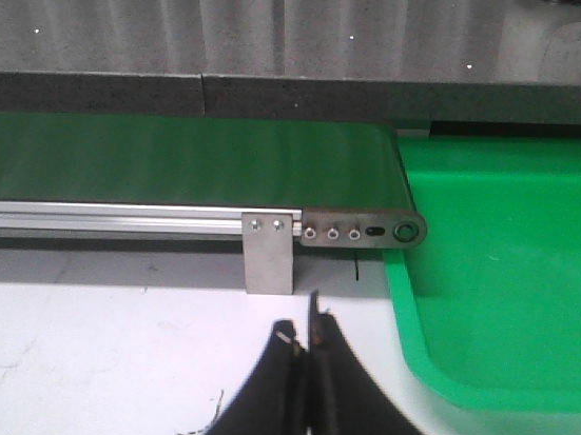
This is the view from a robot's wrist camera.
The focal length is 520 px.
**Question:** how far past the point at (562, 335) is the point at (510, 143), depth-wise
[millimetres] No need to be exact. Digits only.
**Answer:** 178

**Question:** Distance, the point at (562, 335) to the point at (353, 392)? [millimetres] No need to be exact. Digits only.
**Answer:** 310

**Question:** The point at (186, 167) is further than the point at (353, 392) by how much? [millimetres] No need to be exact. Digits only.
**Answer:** 304

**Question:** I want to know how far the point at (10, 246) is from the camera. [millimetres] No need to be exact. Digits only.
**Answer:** 419

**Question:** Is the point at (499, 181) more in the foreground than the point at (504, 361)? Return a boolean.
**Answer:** False

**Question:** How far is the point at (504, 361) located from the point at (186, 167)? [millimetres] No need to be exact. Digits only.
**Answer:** 252

